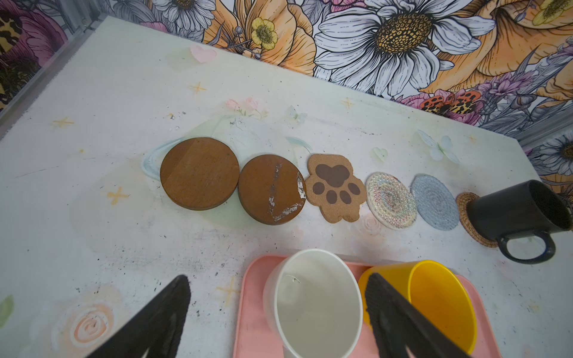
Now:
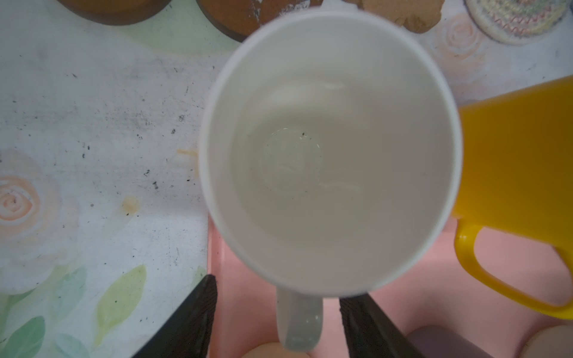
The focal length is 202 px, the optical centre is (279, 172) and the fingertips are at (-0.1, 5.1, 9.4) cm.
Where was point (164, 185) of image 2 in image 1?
[204, 313]
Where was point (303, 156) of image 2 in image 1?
[295, 293]
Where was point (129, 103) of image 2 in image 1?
[193, 254]
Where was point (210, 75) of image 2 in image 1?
[242, 239]
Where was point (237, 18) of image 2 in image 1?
[261, 213]
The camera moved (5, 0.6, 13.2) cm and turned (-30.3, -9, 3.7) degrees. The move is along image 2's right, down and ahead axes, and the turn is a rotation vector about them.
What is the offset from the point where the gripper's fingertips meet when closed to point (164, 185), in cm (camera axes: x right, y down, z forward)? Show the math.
Same point in image 1: (204, 313)
Lens distortion: small
Corrected for the turn = (204, 313) rotated by (30.3, 9, -3.7) degrees = (253, 188)
Shift in x = 253 − 164 = 89 px
Pixels from centre = 253 − 279 = -26 px
Depth = (focal length × move right − pixels from centre × move ahead) ÷ shift = (202 × 5 − (-26) × 13.2) ÷ 89 = (1010 − (-343.2)) ÷ 89 = 1353.2 ÷ 89 = 15.2 cm
Right of the camera = (x − centre x) × depth ÷ focal length = (164 − 279) × 15.2 ÷ 202 = -8.7 cm
Down from the camera = (y − centre y) × depth ÷ focal length = (185 − 172) × 15.2 ÷ 202 = 1.0 cm
Offset = (right, down, depth) − fingertips = (-8.7, 1.0, 15.2) − (-0.1, 5.1, 9.4) = (-8.6, -4.1, 5.8) cm
Would closing now pinch that exact spot? no
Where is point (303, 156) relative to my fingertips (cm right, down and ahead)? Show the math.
Same point in image 1: (295, 293)
Lens distortion: small
Corrected for the turn = (295, 293) rotated by (30.3, 9, -3.7) degrees = (327, 173)
Shift in x = 327 − 303 = 24 px
Pixels from centre = 327 − 279 = 48 px
Depth = (focal length × move right − pixels from centre × move ahead) ÷ shift = (202 × 5 − 48 × 13.2) ÷ 24 = (1010 − 633.6) ÷ 24 = 376.4 ÷ 24 = 15.7 cm
Right of the camera = (x − centre x) × depth ÷ focal length = (303 − 279) × 15.7 ÷ 202 = 1.9 cm
Down from the camera = (y − centre y) × depth ÷ focal length = (156 − 172) × 15.7 ÷ 202 = -1.2 cm
Offset = (right, down, depth) − fingertips = (1.9, -1.2, 15.7) − (-0.1, 5.1, 9.4) = (2.0, -6.3, 6.3) cm
Would closing now pinch that exact spot? no
